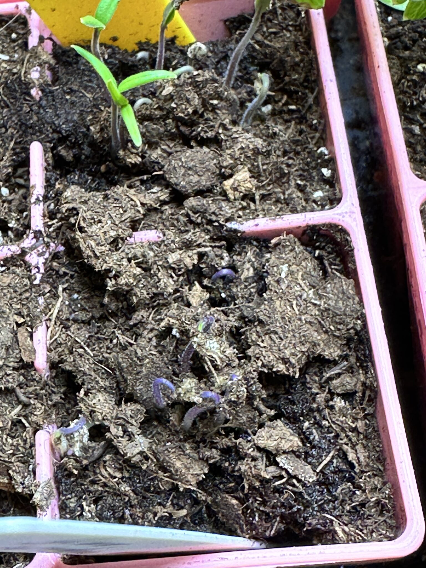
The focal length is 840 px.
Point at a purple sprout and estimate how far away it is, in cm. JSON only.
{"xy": [198, 410], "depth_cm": 14.2}
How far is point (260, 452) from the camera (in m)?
0.145
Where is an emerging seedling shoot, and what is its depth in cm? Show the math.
Pixel: (121, 100)
Endpoints: (91, 53), (136, 145)
Apparent size = sqrt((136 - 91)**2 + (145 - 53)**2) = 102 px
Physical size ~ 1.8 cm
Depth = focal length * physical size / apparent size = 840 * 1.8 / 102 = 14.8 cm
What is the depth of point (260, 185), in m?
0.160
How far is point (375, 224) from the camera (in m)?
0.180
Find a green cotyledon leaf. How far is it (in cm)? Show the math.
Pixel: (145, 79)
Endpoints: (118, 85), (175, 73)
Apparent size = sqrt((175 - 118)**2 + (85 - 73)**2) = 58 px
Physical size ~ 1.0 cm
Depth = focal length * physical size / apparent size = 840 * 1.0 / 58 = 14.5 cm
